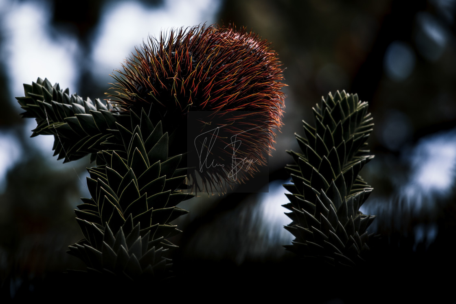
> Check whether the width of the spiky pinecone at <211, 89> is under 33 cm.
Yes
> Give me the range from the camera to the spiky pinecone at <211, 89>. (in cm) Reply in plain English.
Depth: 40.9 cm.
